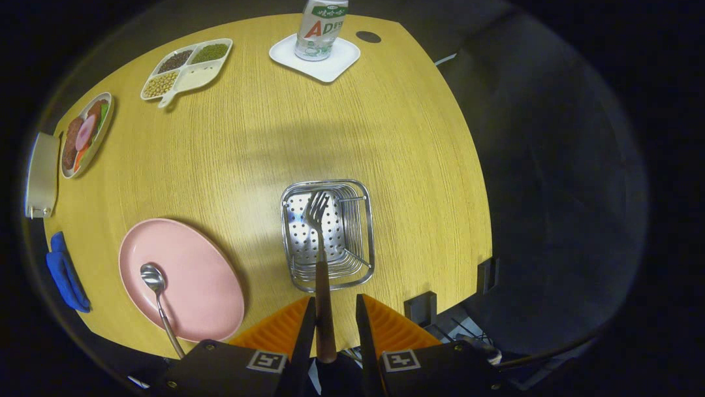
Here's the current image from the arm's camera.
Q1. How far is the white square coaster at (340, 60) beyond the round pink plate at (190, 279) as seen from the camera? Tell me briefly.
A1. By about 108 mm.

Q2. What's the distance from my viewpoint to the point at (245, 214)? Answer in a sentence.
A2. The point at (245, 214) sits about 248 mm away.

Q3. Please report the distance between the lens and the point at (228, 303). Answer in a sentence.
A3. The point at (228, 303) sits about 210 mm away.

